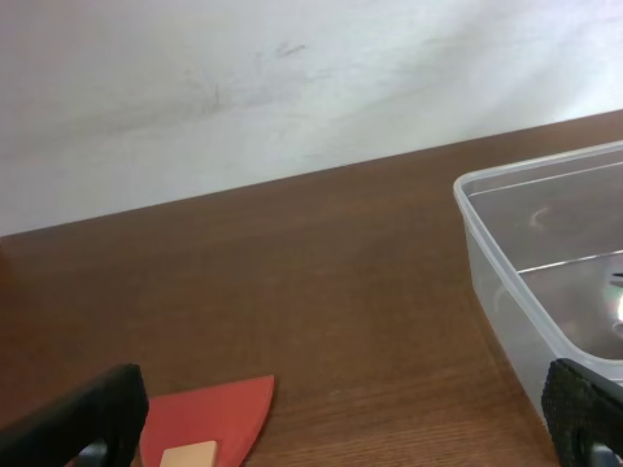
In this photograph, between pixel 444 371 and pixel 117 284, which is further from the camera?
pixel 117 284

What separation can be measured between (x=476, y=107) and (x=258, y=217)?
13.25 inches

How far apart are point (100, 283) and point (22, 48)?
314mm

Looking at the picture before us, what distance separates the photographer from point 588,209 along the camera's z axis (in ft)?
1.015

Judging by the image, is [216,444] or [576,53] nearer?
[216,444]

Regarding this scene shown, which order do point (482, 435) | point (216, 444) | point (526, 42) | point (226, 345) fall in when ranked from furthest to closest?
point (526, 42), point (226, 345), point (216, 444), point (482, 435)

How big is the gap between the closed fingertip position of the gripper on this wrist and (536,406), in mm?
208

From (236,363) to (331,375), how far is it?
0.265 ft

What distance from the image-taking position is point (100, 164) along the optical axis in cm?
62.2

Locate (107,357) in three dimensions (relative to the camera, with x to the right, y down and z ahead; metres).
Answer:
(-0.180, 0.110, 0.388)

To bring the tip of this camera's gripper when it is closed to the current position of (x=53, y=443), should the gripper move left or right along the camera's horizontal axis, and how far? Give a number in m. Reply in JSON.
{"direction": "left", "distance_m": 0.048}

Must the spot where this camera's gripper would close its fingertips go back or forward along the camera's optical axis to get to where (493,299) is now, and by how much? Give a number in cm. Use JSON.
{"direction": "forward", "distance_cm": 17.9}

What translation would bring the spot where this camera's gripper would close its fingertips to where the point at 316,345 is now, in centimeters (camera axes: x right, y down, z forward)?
(-0.3, 5.6, 24.2)

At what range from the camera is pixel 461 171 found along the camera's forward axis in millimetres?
519

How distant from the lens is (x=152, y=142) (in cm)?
60.5

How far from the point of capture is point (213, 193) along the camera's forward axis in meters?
0.638

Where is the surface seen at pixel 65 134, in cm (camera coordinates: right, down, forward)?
(-33.4, -13.6, 60.3)

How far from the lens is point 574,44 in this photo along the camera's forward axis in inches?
20.61

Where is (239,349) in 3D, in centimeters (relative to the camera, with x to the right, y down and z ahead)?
(-5.9, 9.6, 35.5)

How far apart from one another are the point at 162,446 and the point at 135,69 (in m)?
0.463

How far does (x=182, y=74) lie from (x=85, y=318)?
31.9cm

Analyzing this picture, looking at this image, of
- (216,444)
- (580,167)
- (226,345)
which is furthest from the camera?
(226,345)

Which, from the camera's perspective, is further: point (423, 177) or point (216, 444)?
point (423, 177)

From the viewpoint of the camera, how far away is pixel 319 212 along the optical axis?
0.517 m

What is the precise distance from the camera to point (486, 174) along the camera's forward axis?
295mm

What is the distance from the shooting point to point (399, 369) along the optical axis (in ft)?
0.974

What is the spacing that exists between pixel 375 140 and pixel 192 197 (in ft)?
0.931
